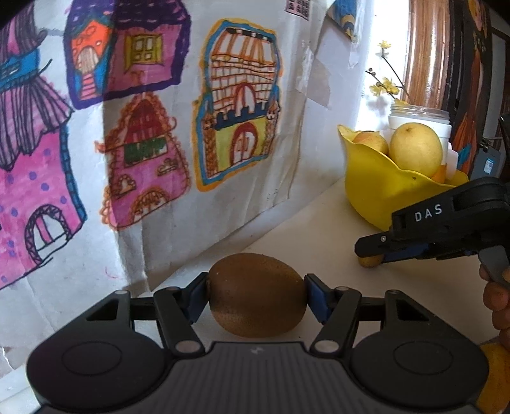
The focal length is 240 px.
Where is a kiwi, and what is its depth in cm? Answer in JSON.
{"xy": [257, 295], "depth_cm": 11.8}
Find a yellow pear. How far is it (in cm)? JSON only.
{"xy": [415, 146], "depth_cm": 16.6}
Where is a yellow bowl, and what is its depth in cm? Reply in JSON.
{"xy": [379, 189], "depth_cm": 22.6}
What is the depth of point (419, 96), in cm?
27.9
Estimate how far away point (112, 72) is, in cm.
6.4
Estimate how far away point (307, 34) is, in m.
0.149
